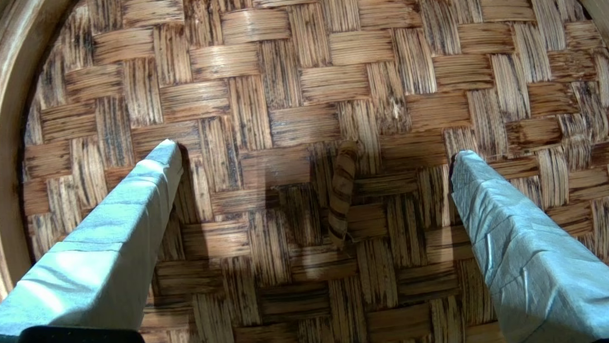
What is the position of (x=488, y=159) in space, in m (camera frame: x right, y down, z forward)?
(0.069, -0.005, 0.140)

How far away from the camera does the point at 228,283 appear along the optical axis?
13.2cm

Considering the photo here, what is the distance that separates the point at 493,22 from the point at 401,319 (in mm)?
118

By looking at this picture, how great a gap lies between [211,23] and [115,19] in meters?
0.037

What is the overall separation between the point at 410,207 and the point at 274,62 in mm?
72

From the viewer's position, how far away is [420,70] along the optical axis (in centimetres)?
13.6

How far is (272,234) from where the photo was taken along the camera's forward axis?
0.132 m

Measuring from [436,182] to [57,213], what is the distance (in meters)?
0.143

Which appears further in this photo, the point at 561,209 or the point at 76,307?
the point at 561,209

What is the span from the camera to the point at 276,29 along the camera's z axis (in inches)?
5.26

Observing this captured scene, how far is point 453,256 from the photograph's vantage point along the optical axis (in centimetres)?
13.9

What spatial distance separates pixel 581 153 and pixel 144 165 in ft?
0.537

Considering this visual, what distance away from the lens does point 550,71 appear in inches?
5.67

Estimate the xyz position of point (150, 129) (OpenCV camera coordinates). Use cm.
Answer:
(-5.6, -1.5, 13.1)

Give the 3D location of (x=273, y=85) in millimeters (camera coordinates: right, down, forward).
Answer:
(-11, -31, 132)

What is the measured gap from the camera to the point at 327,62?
13.4 cm

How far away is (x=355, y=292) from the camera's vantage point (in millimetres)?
135

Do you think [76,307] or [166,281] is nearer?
[76,307]

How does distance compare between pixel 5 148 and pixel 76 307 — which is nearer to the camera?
pixel 76 307

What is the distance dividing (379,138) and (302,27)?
5.0cm

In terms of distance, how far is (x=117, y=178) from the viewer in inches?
5.18
